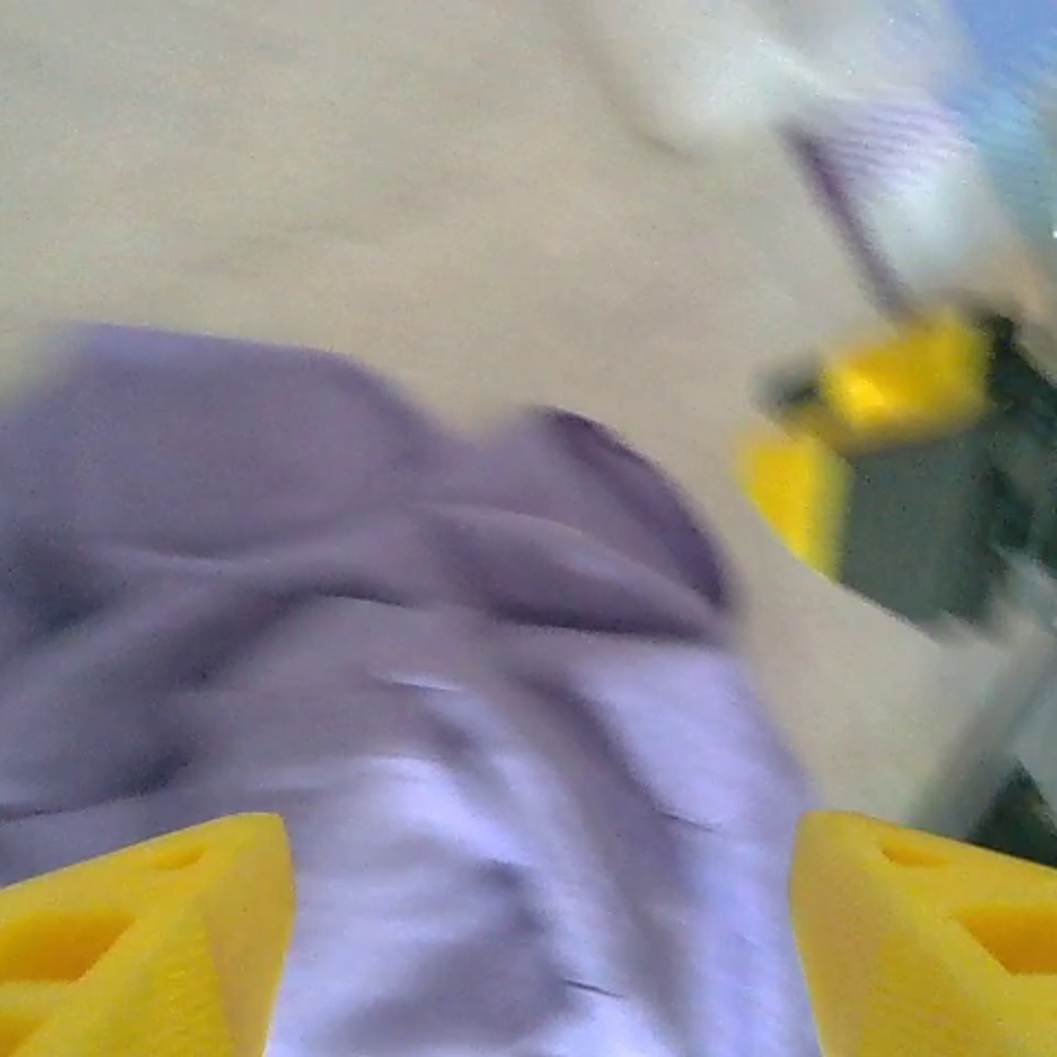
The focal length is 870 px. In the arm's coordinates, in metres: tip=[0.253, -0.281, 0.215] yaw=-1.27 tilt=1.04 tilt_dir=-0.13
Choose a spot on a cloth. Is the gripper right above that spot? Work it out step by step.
Cloth: at (201, 584)
Where the gripper would land: (132, 914)
Offset right in the image ≈ -0.009 m (measured in the arm's xy plane; from this camera angle, the point appears right of the landing spot)
Offset up in the image ≈ 0.076 m
Image right, in the arm's axes = (cos(yaw), sin(yaw)) = (cos(-1.27), sin(-1.27)) = (0.296, -0.955)
Image up, in the arm's axes = (-sin(yaw), cos(yaw)) = (0.955, 0.296)
Move = offset right · image right + offset up · image up = -0.009 · (0.296, -0.955) + 0.076 · (0.955, 0.296) = (0.070, 0.031) m
New position = tip + move = (0.253, -0.281) + (0.070, 0.031) = (0.323, -0.250) m
Length of the move = √(0.070² + 0.031²) = 0.077 m
Lined up (within 0.02 m)? 0.077 ≥ 0.02, so no
